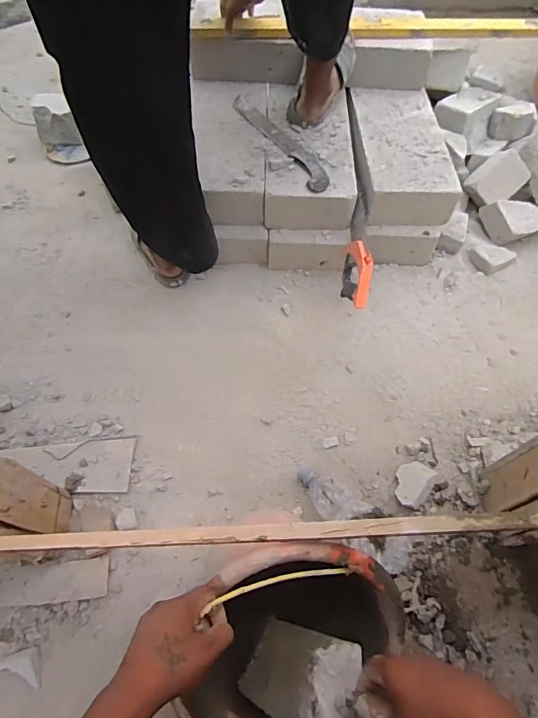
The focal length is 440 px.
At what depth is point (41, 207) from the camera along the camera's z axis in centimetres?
126.8

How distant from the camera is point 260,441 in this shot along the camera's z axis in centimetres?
90.8

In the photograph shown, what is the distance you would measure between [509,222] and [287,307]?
64.9 centimetres

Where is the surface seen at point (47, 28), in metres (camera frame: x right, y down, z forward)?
(-0.258, -0.384, 0.518)

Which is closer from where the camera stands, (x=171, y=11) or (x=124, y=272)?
(x=171, y=11)

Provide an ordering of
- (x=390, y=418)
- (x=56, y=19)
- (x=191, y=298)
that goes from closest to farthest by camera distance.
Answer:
(x=56, y=19)
(x=390, y=418)
(x=191, y=298)

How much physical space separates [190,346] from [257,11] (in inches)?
34.99

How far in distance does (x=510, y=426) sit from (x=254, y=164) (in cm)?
81.1

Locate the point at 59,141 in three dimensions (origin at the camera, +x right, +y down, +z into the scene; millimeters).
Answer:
(-632, -655, 1340)

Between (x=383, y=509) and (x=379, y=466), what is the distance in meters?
0.088

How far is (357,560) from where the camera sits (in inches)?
21.42

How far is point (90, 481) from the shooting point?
33.87 inches

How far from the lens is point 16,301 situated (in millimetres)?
1089

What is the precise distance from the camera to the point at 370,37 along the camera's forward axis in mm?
1132

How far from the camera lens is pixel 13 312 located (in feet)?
3.505

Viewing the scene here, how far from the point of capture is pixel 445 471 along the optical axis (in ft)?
2.906

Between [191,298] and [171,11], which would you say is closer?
[171,11]

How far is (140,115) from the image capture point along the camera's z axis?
566mm

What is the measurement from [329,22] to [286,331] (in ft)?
2.019

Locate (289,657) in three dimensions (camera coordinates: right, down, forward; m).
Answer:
(0.025, 0.374, 0.558)

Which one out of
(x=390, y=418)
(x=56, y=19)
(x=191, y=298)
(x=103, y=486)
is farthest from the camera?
(x=191, y=298)

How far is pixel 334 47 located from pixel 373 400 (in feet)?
2.436

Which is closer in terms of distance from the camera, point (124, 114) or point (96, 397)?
point (124, 114)
